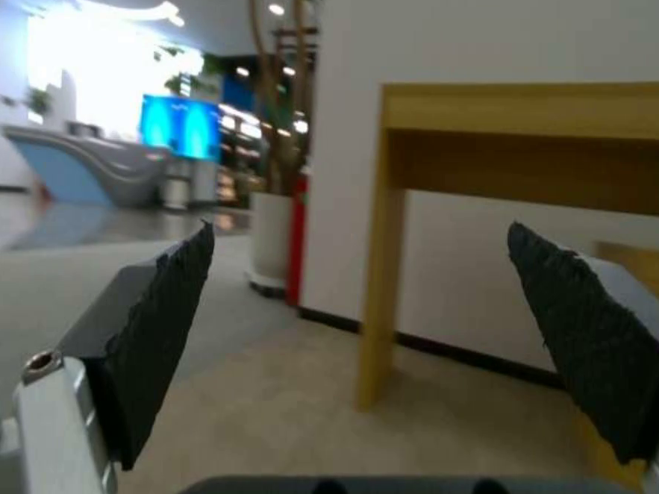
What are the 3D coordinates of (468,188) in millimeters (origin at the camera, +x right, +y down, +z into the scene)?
(490, -155, 1269)

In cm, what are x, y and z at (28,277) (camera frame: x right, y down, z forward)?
(-168.2, 12.6, 202.1)

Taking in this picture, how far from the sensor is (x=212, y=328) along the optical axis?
5.223 ft

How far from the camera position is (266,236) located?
210.6 cm

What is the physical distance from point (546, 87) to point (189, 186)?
719.9 centimetres

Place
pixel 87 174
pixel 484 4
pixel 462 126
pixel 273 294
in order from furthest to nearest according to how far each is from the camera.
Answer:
pixel 87 174
pixel 273 294
pixel 484 4
pixel 462 126

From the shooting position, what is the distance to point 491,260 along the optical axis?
1496mm

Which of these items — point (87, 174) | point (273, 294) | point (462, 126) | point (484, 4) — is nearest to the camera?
point (462, 126)

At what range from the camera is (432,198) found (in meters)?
1.584

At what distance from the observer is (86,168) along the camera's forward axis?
18.765ft

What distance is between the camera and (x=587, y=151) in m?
0.948

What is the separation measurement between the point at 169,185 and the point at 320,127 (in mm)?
5766

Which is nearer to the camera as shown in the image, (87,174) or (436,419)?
(436,419)

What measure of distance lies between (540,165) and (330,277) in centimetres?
99.0

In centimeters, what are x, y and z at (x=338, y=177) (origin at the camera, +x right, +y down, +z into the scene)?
(4.2, -25.1, 175.4)

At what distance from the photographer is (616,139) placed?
0.839 m

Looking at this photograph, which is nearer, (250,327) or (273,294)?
(250,327)

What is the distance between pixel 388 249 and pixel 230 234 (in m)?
3.703

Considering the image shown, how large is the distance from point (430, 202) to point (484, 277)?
0.329 m

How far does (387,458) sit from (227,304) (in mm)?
1238

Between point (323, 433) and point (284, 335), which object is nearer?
point (323, 433)

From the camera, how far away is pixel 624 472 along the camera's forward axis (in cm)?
83.0

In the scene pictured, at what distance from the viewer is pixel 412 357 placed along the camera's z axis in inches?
61.22
